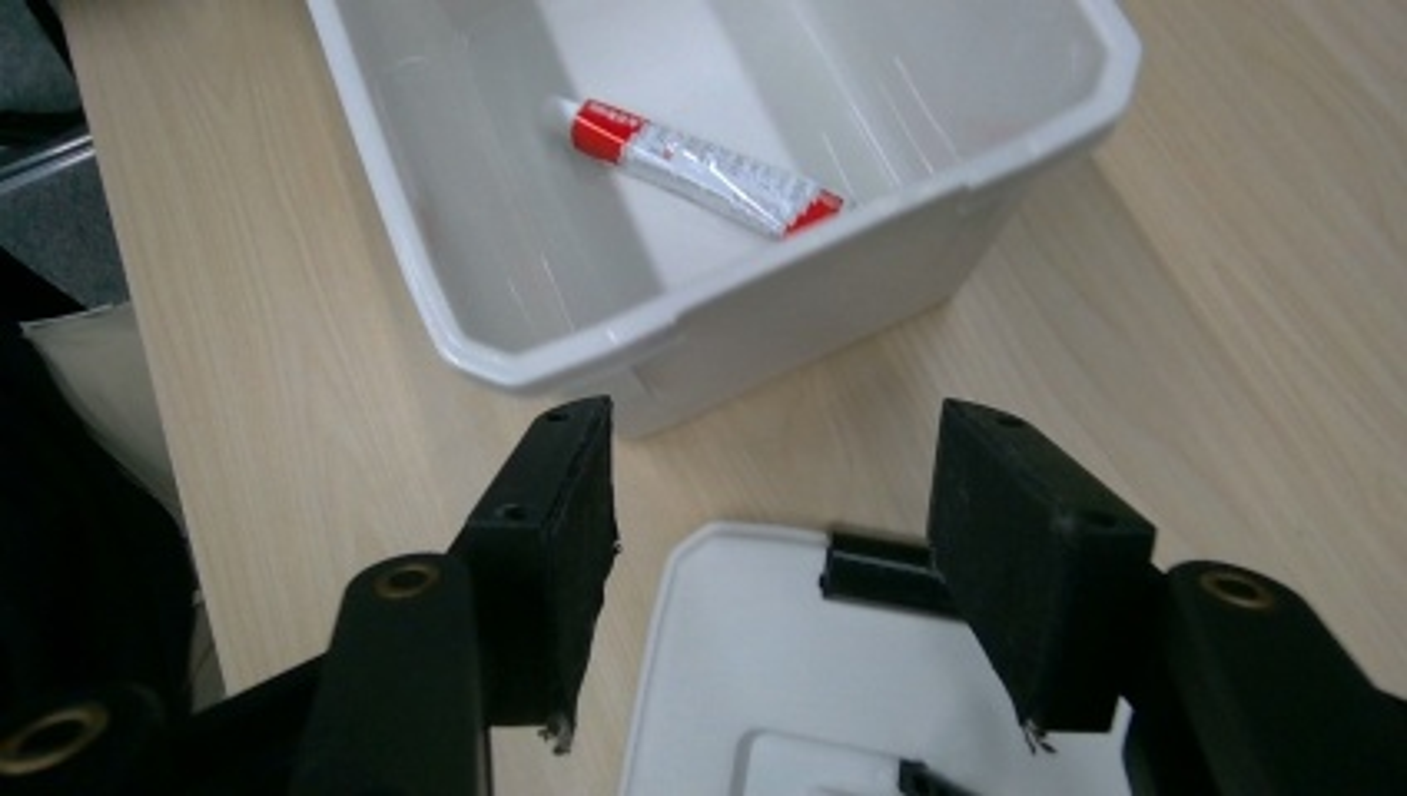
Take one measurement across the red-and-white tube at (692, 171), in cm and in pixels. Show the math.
True span ≈ 2.5 cm
Endpoints: (682, 198), (705, 140)
Apparent span = √((705 − 682)² + (198 − 140)²) = 62 px
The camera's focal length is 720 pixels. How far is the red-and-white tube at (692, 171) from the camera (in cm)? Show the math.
Depth = focal length × true span / apparent span = 720 × 2.5 / 62 = 29.0 cm
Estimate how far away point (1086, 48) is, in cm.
17.2
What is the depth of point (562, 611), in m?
0.075
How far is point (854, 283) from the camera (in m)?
0.212
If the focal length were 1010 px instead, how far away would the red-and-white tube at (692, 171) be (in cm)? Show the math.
Depth = focal length × true span / apparent span = 1010 × 2.5 / 62 = 40.7 cm
